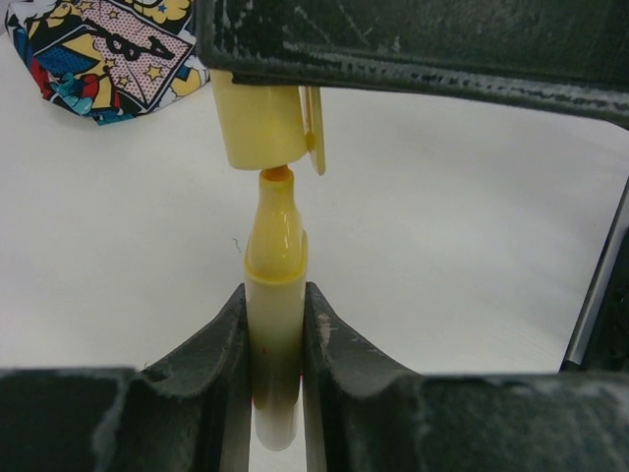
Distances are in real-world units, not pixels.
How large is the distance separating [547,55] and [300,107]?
0.037m

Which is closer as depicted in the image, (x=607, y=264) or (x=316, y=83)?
(x=316, y=83)

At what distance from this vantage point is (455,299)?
40.7 cm

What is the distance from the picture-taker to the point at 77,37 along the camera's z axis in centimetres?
43.3

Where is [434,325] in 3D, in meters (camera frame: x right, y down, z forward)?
(0.108, 0.082, 0.394)

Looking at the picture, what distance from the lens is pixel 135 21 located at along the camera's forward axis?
1.499 feet

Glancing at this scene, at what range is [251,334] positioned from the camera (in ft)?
0.339

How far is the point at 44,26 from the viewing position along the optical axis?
0.428m

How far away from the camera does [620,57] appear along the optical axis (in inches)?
2.51

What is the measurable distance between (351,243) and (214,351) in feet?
1.107

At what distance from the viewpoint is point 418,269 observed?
1.359 feet

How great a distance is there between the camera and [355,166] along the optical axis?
45.3cm

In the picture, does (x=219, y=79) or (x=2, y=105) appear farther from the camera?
(x=2, y=105)

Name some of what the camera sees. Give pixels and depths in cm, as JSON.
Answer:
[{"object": "yellow pen", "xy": [278, 236], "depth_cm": 9.1}, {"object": "short yellow plastic cap", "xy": [263, 123], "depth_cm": 6.8}, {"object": "desk", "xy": [8, 246], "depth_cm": 37.8}, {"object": "comic pouch", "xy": [107, 49], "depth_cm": 43.6}]

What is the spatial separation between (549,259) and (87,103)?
48.3 centimetres

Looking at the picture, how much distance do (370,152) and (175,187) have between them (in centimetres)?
20.8

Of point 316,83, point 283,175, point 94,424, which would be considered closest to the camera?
point 94,424

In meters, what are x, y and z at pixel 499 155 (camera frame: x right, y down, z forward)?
(0.201, -0.087, 0.478)
